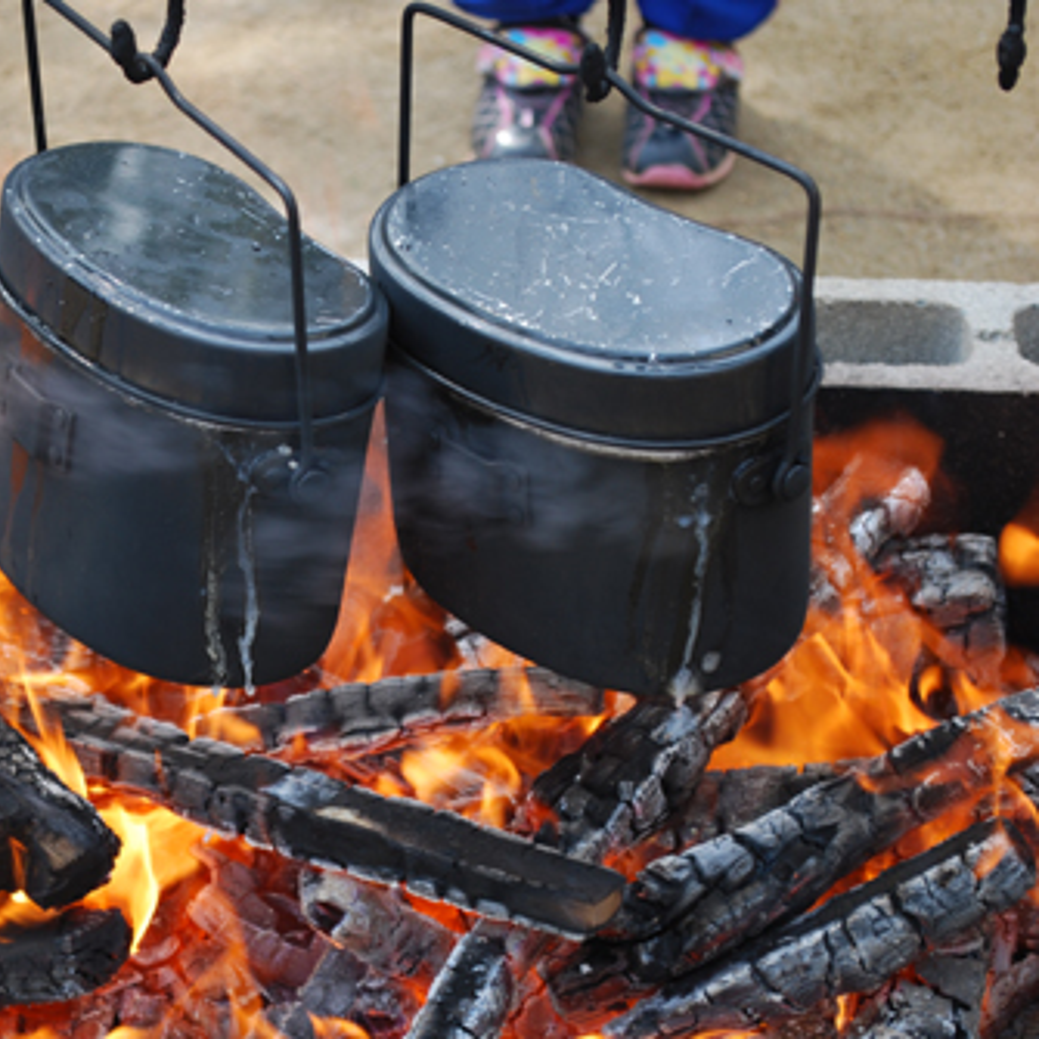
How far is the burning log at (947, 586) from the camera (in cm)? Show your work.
Opposite edges: (874, 569), (998, 569)
Actual span ≈ 5.4 cm
Span in pixels = 998 - 874 = 124 px
Focal length ≈ 3250 px
Distance from the camera = focal length · actual span / span in pixels = 3250 · 5.4 / 124 = 141.5 cm
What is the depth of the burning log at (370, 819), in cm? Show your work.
Opposite edges: (64, 735), (615, 914)
Actual span ≈ 22.2 cm
Span in pixels = √((615 - 64)² + (914 - 735)²) = 579 px
Distance from the camera = focal length · actual span / span in pixels = 3250 · 22.2 / 579 = 124.6 cm
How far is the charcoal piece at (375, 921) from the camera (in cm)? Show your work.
Opposite edges: (298, 881), (441, 964)
Actual span ≈ 6.4 cm
Span in pixels = √((441 - 298)² + (964 - 881)²) = 165 px
Distance from the camera = focal length · actual span / span in pixels = 3250 · 6.4 / 165 = 126.1 cm
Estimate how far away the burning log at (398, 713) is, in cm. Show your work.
Opposite edges: (261, 735), (601, 690)
Actual span ≈ 14.1 cm
Span in pixels = √((601 - 261)² + (735 - 690)²) = 343 px
Distance from the camera = focal length · actual span / span in pixels = 3250 · 14.1 / 343 = 133.6 cm
